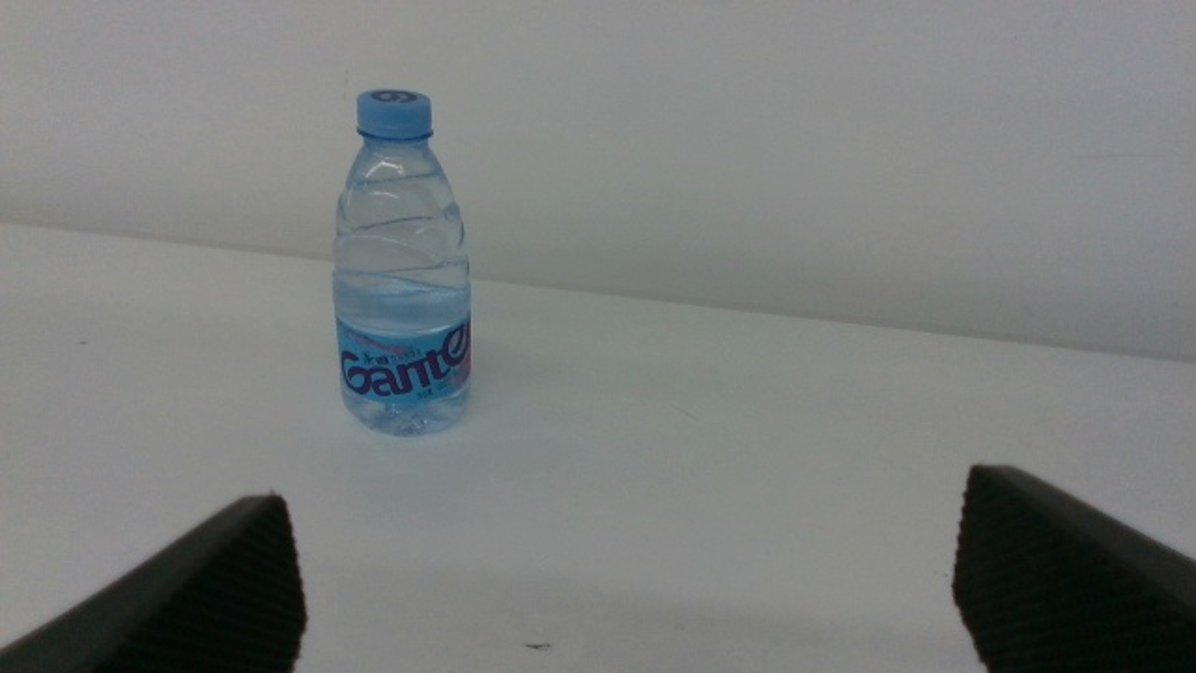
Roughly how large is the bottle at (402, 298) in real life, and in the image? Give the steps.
True span ≈ 16.3 cm
Opposite edges: (402, 90), (402, 434)
Apparent span = 434 - 90 = 344 px
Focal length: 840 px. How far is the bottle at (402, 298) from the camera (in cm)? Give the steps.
Depth = focal length · true span / apparent span = 840 · 16.3 / 344 = 39.8 cm
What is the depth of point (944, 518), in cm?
42.4
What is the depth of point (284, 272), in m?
0.592
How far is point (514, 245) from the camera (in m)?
0.647
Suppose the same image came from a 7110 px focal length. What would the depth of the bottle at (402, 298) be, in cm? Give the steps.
Depth = focal length · true span / apparent span = 7110 · 16.3 / 344 = 336.9 cm
